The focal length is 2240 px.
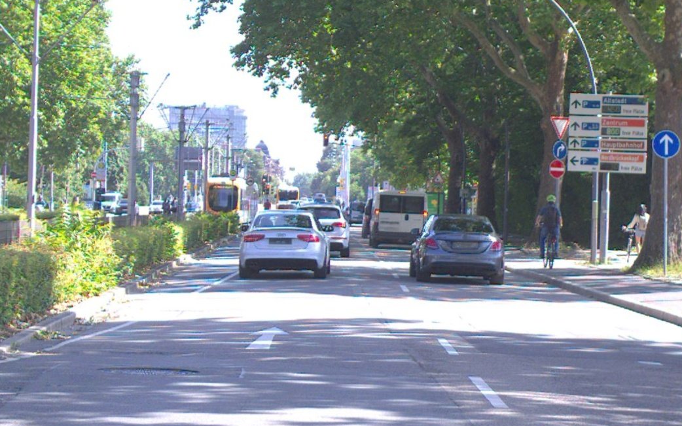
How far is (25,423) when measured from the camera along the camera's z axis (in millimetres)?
14163

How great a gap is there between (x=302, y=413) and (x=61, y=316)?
1183 cm

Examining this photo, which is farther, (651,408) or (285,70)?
(285,70)

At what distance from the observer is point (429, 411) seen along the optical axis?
1568cm

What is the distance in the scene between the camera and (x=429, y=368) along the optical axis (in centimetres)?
1937

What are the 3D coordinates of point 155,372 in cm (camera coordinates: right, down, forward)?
(-151, 129, 1822)

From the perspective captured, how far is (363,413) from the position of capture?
50.3 feet

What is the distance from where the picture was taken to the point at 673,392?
60.2 feet

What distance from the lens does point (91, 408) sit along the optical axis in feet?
49.9

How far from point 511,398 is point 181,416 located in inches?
122

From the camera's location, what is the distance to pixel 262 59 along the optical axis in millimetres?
78369

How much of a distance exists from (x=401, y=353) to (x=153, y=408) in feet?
21.0

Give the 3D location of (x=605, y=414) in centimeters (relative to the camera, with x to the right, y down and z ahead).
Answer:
(189, 143, 1601)

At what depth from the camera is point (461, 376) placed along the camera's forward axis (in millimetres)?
18671

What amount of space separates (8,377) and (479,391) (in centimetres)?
362

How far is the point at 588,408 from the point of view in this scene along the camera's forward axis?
16.5m

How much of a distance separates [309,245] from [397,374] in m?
26.1

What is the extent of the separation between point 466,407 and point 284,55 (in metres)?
63.8

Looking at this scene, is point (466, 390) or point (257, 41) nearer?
point (466, 390)

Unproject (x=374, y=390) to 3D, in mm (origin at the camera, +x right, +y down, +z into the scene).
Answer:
(254, 1343, 17016)
